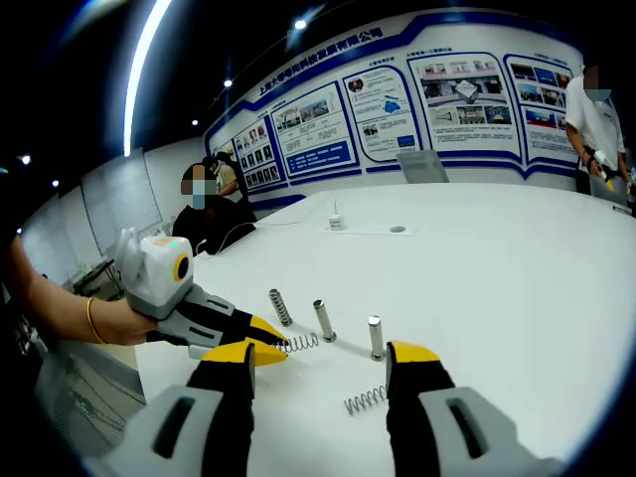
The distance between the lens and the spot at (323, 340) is 0.24 m.
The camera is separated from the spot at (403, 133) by 1.79 m.
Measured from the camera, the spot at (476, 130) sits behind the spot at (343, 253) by 0.87 m.
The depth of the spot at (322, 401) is 0.16 m.
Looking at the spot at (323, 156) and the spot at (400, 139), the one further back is the spot at (323, 156).
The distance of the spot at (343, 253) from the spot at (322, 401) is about 0.32 m.
